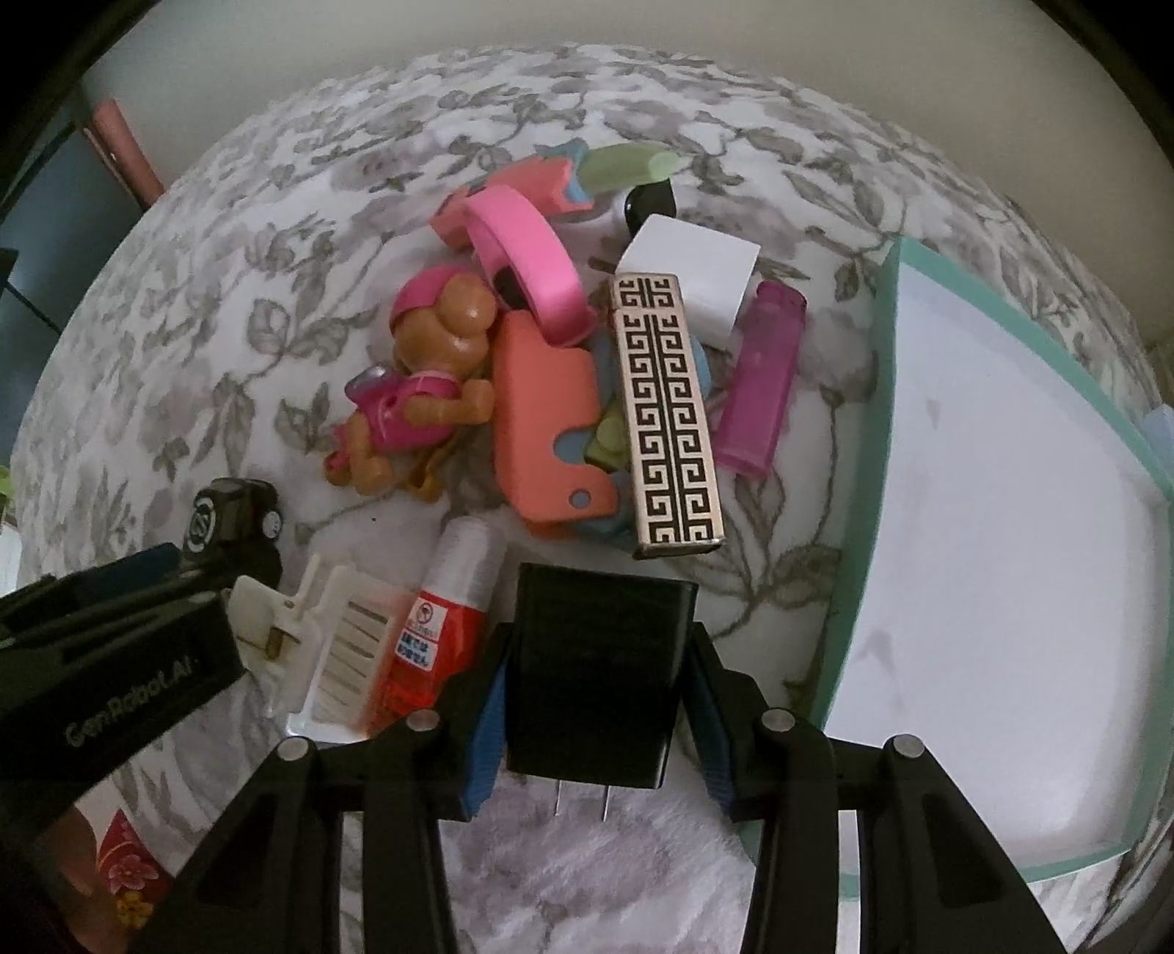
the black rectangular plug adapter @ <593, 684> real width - 39 mm
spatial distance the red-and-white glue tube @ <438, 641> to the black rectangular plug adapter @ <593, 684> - 40 mm
